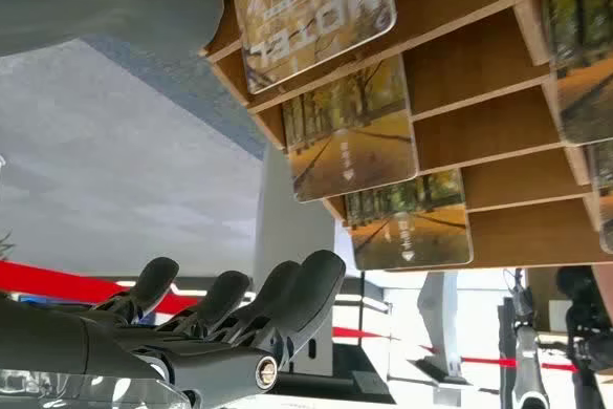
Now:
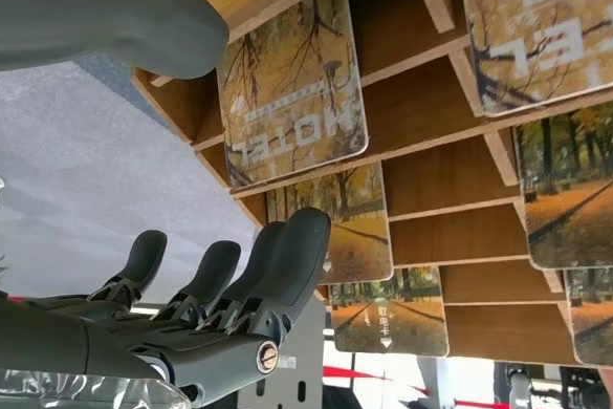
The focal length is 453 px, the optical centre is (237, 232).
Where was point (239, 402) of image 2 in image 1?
hidden
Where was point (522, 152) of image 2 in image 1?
[553, 27]
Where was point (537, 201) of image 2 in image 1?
[568, 77]
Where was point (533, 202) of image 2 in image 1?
[565, 78]
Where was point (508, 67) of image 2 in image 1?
out of view
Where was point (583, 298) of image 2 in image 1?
[611, 187]
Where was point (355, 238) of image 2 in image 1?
[377, 141]
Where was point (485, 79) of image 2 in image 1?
out of view
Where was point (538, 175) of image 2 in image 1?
[570, 49]
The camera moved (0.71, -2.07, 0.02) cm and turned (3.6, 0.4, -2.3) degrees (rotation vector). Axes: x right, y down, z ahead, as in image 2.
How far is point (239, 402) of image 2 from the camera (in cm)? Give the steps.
Same point in image 1: hidden, so can't triangulate
Depth ≈ 101.7 cm
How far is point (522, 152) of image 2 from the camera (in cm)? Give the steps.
Same point in image 1: (553, 27)
Lens distortion: small
Corrected for the turn = (553, 27) rotated by (-3.6, -0.4, 2.3) degrees = (548, 74)
Shift in y = 74 − 152 = -78 px
Pixels from centre = 74 − 232 = -158 px
Depth = (focal length × move down − pixels from centre × move ahead) ÷ shift = (453 × (-2.07) − (-158) × 0.02) ÷ (-78) = (-937.71 − (-3.16)) ÷ (-78) = -934.55 ÷ (-78) = 12.0 cm
